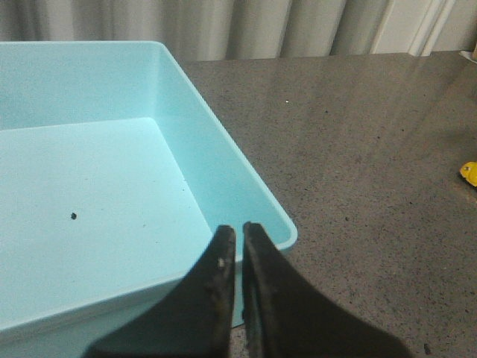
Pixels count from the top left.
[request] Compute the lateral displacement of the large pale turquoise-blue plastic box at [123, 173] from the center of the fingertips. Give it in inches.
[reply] Something like 4.6 in left.
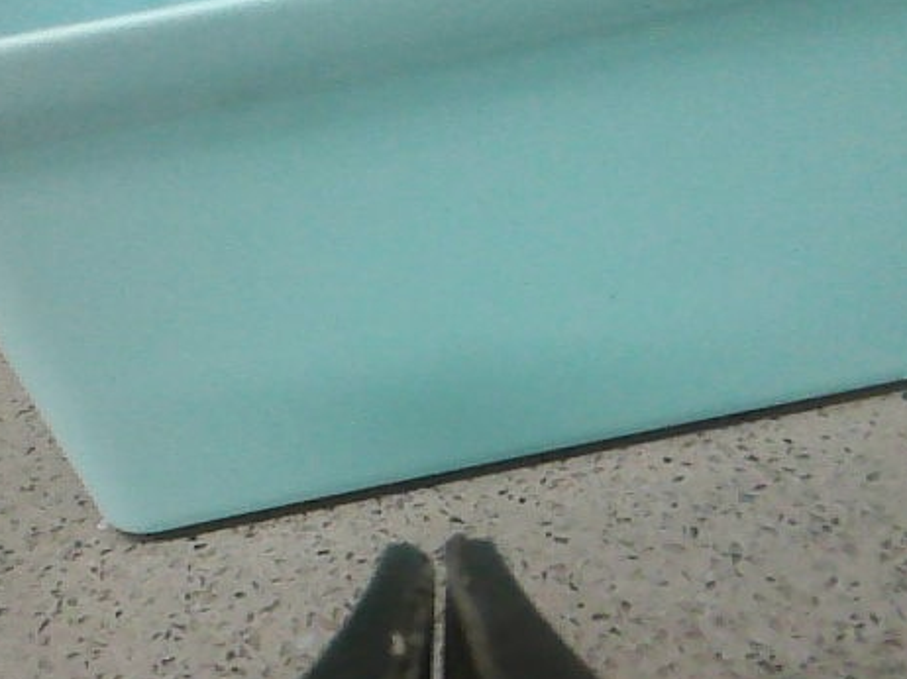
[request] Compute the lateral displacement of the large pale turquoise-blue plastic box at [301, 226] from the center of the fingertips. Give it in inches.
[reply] Something like 0.8 in left.
